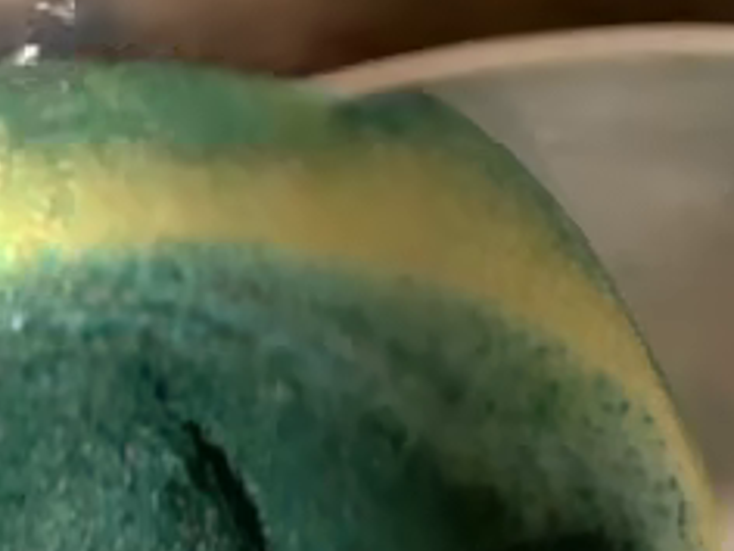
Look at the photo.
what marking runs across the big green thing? a curved yellow band
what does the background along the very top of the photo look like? blurry and dark brown
Depth of the point at 275,421 from the viewer, in inches? 2.5 in
So which is further, the spot at 533,319 or the spot at 698,393? the spot at 698,393
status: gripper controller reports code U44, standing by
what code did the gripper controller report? U44
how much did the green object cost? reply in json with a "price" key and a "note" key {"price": null, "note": "can't tell the price from the photo"}
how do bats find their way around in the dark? many bats make high-pitched calls and listen for the echoes.
